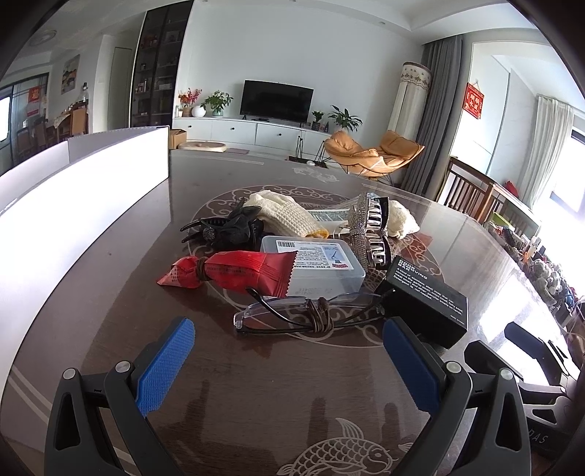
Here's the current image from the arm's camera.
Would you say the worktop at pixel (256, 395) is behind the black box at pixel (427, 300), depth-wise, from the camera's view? no
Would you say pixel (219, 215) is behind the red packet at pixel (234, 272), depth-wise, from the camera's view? yes
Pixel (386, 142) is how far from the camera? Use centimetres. ~199.2 cm
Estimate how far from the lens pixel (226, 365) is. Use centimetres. ~13.7 cm
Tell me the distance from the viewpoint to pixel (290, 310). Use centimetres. ~18.7 cm
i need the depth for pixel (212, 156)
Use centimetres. ~52.1 cm
